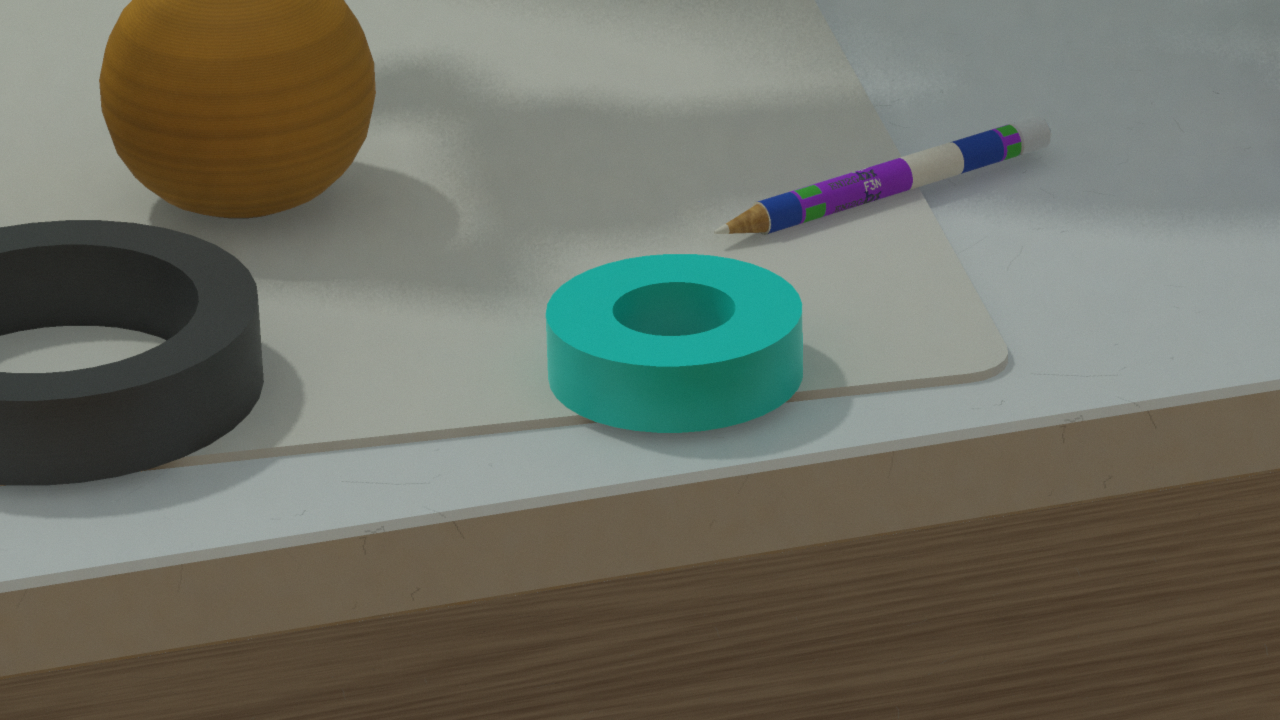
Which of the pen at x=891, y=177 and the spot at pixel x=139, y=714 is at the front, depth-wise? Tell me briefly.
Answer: The pen at x=891, y=177, by the look of it.
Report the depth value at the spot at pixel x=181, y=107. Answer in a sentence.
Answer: It's roughly 140 cm from the lens.
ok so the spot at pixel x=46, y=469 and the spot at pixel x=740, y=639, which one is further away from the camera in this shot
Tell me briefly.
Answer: Looks like the spot at pixel x=740, y=639.
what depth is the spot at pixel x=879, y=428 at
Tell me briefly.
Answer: Depth: 132 cm.
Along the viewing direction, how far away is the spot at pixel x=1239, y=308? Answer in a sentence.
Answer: I'd say 138 cm.
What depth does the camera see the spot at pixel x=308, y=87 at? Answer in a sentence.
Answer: Its depth is about 140 cm.
